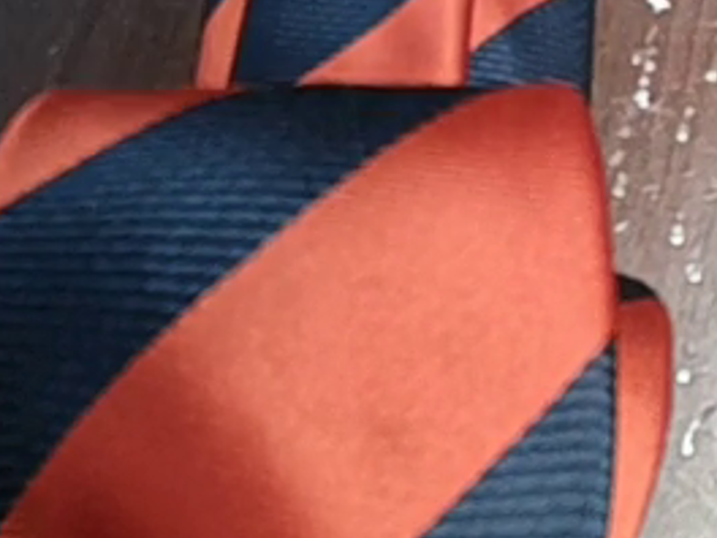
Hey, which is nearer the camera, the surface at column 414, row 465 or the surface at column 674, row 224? surface at column 414, row 465
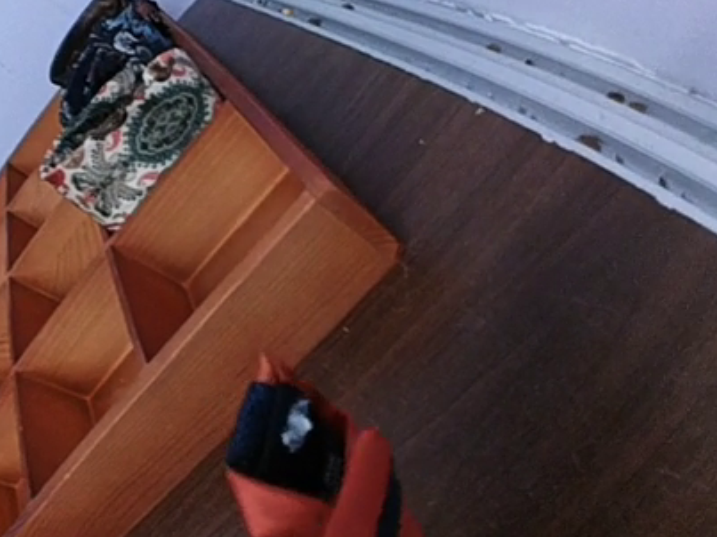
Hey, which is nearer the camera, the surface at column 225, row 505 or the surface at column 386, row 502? surface at column 386, row 502
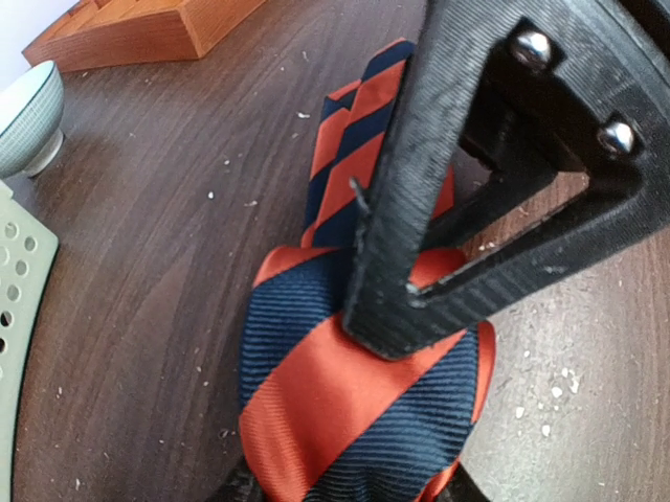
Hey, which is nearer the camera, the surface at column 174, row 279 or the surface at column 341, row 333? surface at column 341, row 333
